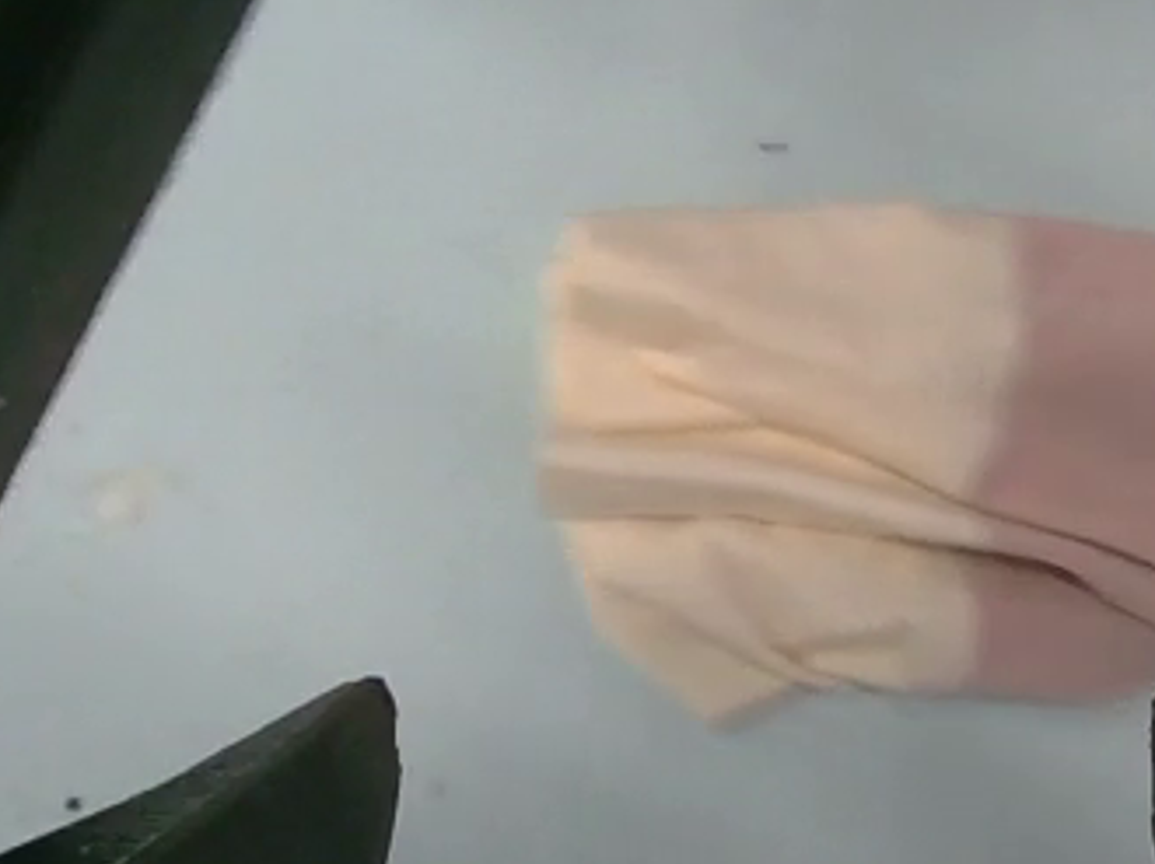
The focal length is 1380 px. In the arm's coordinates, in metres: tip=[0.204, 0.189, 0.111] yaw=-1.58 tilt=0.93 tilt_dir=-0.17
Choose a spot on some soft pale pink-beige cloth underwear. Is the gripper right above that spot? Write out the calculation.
Soft pale pink-beige cloth underwear: at (894, 449)
Going straight down, the gripper lands at: (657, 670)
Error right in the image ≈ 0.043 m
Error up in the image ≈ 0.039 m
Image right, in the arm's axes = (cos(yaw), sin(yaw)) = (cos(-1.58), sin(-1.58)) = (-0.009, -1.000)
Image up, in the arm's axes = (-sin(yaw), cos(yaw)) = (1.000, -0.009)
Move = error right × image right + error up × image up = 0.043 × (-0.009, -1.000) + 0.039 × (1.000, -0.009) = (0.039, -0.043) m
Goal = tip + move = (0.204, 0.189) + (0.039, -0.043) = (0.243, 0.146) m
Distance to move = √(0.039² + (-0.043)²) = 0.058 m
Lined up (within 0.02 m)? 0.058 ≥ 0.02, so no
